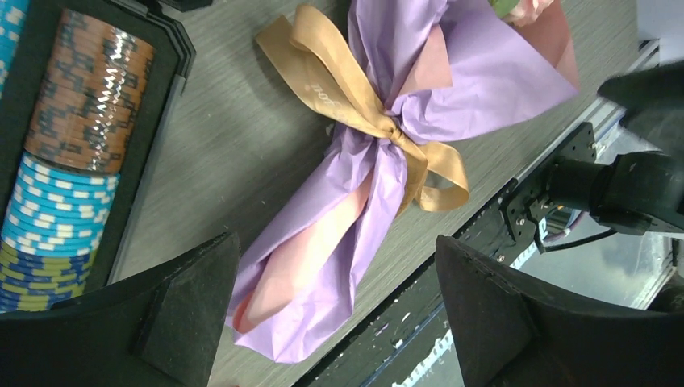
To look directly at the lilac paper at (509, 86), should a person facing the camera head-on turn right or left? Left.
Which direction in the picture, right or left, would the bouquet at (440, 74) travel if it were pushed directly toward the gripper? Left.
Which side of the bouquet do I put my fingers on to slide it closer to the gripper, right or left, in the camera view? Right.
